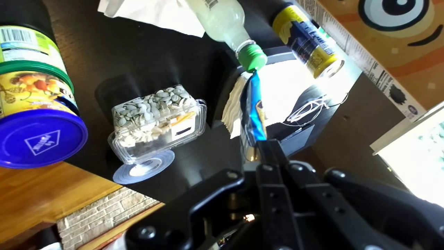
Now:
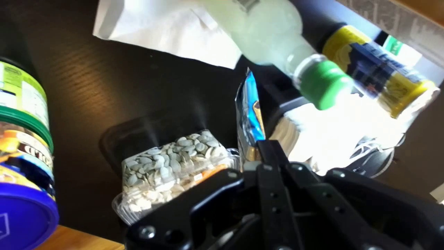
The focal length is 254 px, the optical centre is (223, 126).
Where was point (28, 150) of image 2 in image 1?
[65, 93]
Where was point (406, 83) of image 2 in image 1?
[323, 55]
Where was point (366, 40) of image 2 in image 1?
[303, 19]
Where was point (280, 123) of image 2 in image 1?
[238, 80]
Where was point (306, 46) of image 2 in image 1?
[245, 33]
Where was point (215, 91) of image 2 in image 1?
[187, 54]
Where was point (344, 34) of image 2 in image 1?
[288, 13]
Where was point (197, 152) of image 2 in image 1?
[172, 102]
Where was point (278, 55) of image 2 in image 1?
[227, 37]
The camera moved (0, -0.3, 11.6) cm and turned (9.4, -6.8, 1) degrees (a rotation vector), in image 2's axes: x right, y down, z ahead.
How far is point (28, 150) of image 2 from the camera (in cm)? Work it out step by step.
Same point in image 1: (65, 93)
Lens distortion: small
Without the rotation = (65, 93) rotated by (-9.4, 6.8, -1) degrees = (105, 138)
Disparity in x = 105 - 28 = 77 px
Pixels from centre = 105 - 223 = -118 px
Depth = (focal length × move right - pixels from centre × move ahead) / disparity = (254 × 0 - (-118) × 11.6) / 77 = (0 - (-1368.8)) / 77 = 1368.8 / 77 = 17.8 cm
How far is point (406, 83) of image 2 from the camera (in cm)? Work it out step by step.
Same point in image 1: (323, 55)
Lens distortion: small
Without the rotation = (323, 55) rotated by (-9.4, 6.8, -1) degrees = (355, 94)
Disparity in x = 355 - 406 = -51 px
Pixels from centre = 355 - 223 = 132 px
Depth = (focal length × move right - pixels from centre × move ahead) / disparity = (254 × 0 - 132 × 11.6) / (-51) = (0 - 1531.2) / (-51) = -1531.2 / (-51) = 30.0 cm
